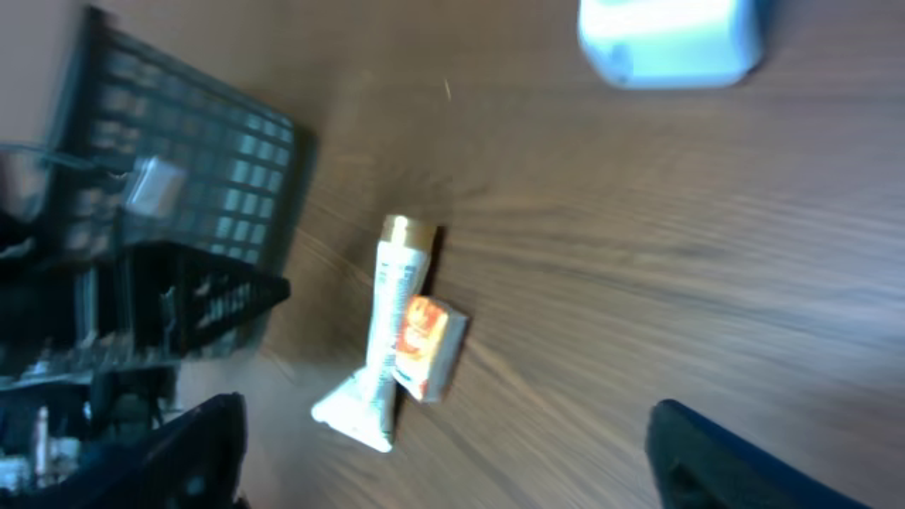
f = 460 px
Q1. Would taping a card over the right half of the image leave the scanner mostly uncovered?
A: no
B: yes
A1. A

Q2. In the picture, if the scanner slid a little to the right, would the sideways gap between the scanner and the tissue packet at pixel 427,347 widen?
A: no
B: yes
A2. B

Q3. By the rule that equal-sized things look smaller with distance, which of two equal-sized objects at these positions would seem largest, the scanner or the tube?
A: the scanner
B: the tube
A3. A

Q4. If this photo were printed on thin paper and viewed from the printed side, on which side would the basket at pixel 241,176 be: left or right?
A: left
B: right
A4. A

